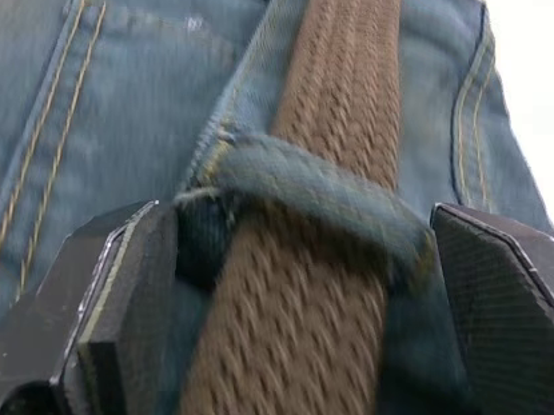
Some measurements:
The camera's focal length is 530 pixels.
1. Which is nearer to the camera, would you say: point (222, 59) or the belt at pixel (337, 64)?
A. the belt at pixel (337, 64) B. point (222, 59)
A. the belt at pixel (337, 64)
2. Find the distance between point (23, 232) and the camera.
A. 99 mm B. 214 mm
A. 99 mm
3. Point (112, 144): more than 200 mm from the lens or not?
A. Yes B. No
B. No
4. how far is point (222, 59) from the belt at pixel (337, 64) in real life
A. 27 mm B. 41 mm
B. 41 mm
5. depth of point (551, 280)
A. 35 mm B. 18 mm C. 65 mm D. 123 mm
C. 65 mm
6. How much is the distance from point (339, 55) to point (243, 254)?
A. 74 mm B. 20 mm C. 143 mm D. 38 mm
A. 74 mm
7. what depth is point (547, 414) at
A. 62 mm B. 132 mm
A. 62 mm
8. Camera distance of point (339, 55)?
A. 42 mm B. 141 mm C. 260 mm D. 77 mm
B. 141 mm
